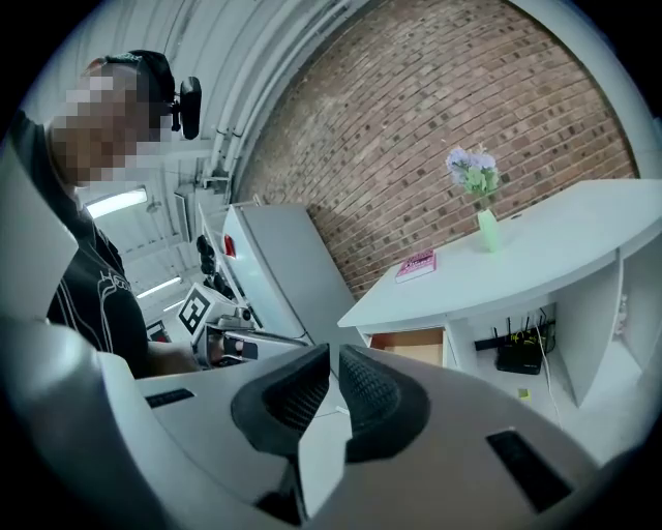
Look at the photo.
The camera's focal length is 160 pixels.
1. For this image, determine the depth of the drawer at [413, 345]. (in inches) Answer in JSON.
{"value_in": 21.0}
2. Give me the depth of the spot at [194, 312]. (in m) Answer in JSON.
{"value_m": 0.166}
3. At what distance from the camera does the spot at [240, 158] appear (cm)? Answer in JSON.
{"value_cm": 157.7}
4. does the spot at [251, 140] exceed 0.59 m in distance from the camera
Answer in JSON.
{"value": true}
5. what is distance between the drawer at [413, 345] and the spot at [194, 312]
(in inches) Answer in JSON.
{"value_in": 26.4}
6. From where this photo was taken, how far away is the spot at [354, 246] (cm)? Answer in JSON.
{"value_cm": 114.9}
